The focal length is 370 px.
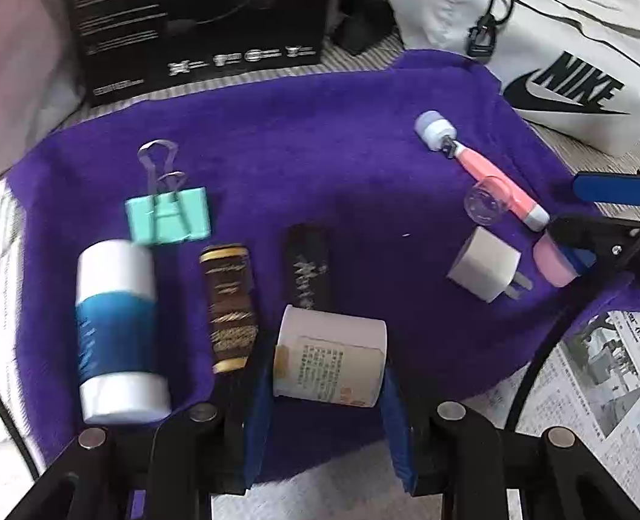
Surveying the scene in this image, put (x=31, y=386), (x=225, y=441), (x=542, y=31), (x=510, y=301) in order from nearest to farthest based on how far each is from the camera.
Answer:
1. (x=225, y=441)
2. (x=31, y=386)
3. (x=510, y=301)
4. (x=542, y=31)

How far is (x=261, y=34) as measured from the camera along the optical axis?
0.260 m

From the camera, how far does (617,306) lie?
0.197 m

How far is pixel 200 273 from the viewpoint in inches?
7.15

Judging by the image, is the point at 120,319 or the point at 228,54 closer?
the point at 120,319

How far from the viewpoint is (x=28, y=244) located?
14.4 centimetres

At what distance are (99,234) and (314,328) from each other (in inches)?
5.80

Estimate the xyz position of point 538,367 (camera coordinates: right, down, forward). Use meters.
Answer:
(0.117, 0.059, 0.169)

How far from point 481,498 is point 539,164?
0.821ft

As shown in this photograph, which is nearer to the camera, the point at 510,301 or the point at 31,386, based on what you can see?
the point at 31,386

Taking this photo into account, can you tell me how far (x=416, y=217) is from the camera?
0.710 feet

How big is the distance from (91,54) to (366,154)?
0.221m

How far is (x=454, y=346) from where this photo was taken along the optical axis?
0.177 meters

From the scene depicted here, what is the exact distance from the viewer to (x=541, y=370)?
17.7 cm

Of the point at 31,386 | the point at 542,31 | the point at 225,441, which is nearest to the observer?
the point at 225,441

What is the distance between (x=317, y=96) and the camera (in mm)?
233

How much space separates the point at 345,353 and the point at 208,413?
0.042m

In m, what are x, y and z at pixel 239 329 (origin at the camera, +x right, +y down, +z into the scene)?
(-0.036, 0.031, 0.159)

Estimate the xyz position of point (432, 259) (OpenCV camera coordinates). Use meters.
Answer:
(0.063, 0.000, 0.202)

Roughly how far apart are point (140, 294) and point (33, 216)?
3.30 inches

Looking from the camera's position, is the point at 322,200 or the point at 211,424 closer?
the point at 211,424

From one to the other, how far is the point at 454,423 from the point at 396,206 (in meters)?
0.163

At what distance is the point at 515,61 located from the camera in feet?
0.801
